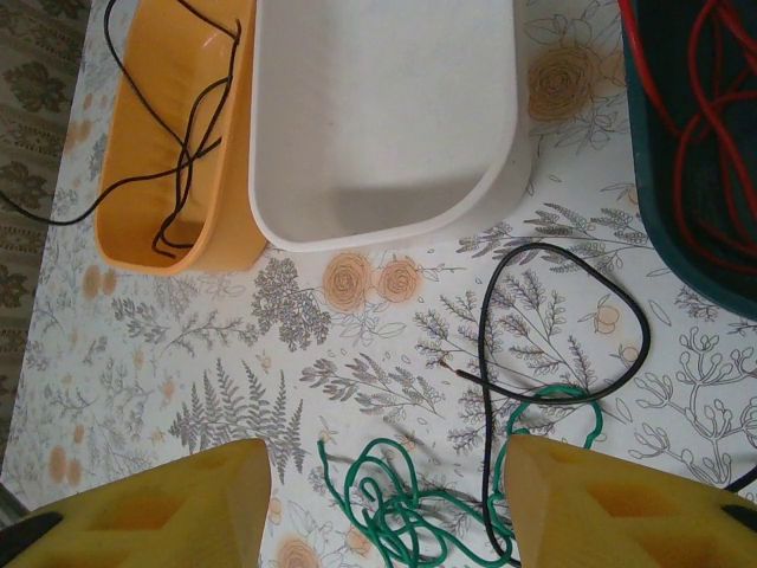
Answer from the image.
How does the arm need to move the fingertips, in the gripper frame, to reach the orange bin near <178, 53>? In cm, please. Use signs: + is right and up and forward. [-18.3, 8.5, 39.6]
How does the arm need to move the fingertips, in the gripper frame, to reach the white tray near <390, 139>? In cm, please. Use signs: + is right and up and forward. [0.7, 3.0, 24.4]
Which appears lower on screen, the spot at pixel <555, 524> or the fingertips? the spot at pixel <555, 524>
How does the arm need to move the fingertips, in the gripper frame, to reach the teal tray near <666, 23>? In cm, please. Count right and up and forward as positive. [13.1, 9.1, 17.0]
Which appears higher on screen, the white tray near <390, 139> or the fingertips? the white tray near <390, 139>
